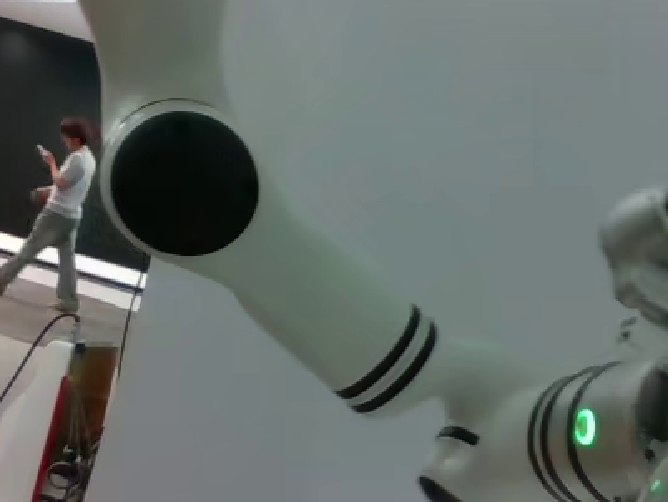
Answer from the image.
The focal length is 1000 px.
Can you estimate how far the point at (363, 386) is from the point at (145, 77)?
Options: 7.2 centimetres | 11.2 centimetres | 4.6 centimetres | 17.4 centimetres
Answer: 17.4 centimetres
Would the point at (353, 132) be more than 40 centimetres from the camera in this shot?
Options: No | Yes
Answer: Yes
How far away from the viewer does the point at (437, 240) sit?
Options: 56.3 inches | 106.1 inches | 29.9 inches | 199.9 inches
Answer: 29.9 inches
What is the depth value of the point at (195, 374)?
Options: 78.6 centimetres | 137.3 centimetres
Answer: 78.6 centimetres
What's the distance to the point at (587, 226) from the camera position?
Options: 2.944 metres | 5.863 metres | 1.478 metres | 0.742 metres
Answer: 0.742 metres
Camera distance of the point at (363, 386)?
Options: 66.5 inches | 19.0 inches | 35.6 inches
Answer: 19.0 inches
